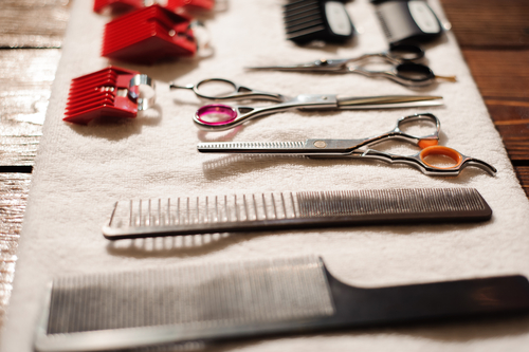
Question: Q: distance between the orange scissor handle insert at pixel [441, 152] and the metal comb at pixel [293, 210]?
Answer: About 9.4 cm

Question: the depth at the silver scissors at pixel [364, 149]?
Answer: About 30.1 cm

